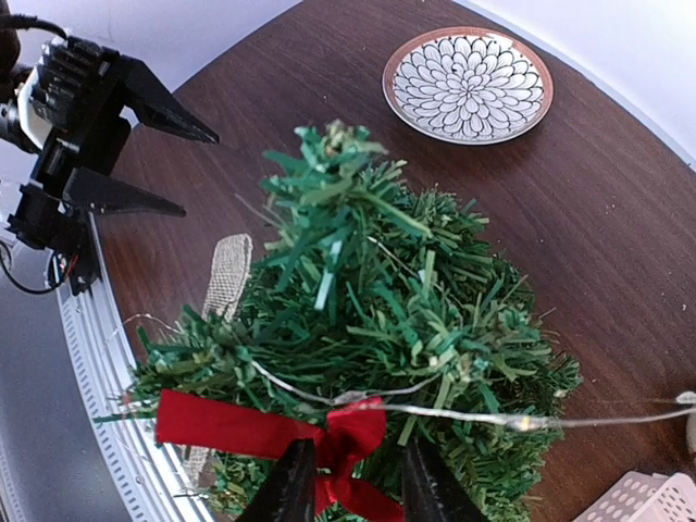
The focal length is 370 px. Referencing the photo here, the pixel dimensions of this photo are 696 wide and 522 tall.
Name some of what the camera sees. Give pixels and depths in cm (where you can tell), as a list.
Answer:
- red ribbon bow (348, 435): 7.9 cm
- thin wire light string (544, 419)
- tree (359, 305)

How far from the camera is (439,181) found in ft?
1.281

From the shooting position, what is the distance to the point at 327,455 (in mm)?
83

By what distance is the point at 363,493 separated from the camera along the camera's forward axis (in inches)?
3.45

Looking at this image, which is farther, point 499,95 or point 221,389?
point 499,95

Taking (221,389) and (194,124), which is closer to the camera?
(221,389)

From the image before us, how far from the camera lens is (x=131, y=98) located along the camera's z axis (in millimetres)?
195

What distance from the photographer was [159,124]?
0.223 m

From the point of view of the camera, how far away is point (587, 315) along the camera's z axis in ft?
1.002

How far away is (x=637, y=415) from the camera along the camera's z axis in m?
0.258

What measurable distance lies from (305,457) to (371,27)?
60.2 cm

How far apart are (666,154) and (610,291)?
0.694 ft

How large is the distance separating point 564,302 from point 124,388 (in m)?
0.525

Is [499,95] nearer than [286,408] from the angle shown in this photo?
No

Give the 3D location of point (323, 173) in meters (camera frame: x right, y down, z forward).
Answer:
(-0.005, -0.015, 0.066)

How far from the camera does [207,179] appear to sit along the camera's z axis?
475 mm

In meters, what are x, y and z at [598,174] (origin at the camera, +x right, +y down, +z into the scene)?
(0.278, -0.095, 0.348)

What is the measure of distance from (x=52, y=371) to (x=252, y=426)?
1.999ft
